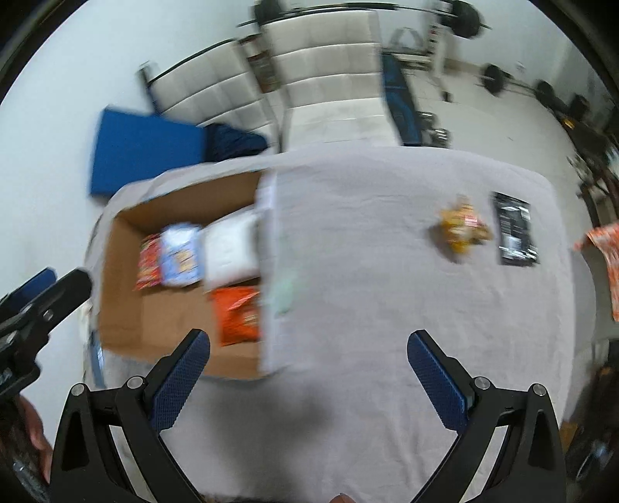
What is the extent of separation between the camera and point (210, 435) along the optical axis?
30.2 centimetres

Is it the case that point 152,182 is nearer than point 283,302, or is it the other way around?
point 283,302

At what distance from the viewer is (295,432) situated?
11.18 inches

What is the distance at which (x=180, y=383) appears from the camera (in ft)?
0.244

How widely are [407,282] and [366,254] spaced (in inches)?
2.80

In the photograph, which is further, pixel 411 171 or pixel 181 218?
pixel 181 218

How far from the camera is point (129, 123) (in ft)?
1.609

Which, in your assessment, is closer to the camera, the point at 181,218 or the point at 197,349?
the point at 197,349

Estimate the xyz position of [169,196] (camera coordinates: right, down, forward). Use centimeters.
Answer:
(-21.3, -10.1, 31.3)

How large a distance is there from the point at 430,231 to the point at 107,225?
71.3 centimetres

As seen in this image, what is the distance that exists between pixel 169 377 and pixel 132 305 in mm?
422

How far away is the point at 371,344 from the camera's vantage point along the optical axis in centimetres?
30.0

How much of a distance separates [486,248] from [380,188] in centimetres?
19.8

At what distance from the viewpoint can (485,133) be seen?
108.1 centimetres

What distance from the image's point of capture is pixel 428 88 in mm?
1262

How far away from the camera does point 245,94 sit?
0.703 metres

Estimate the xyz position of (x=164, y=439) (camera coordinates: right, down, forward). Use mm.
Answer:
(-284, 352, 311)

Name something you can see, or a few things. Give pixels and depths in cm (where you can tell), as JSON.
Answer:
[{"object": "yellow snack", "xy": [462, 228], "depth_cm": 27.7}, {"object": "black packet", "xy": [515, 234]}, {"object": "cardboard box", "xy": [124, 279], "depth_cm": 35.7}]
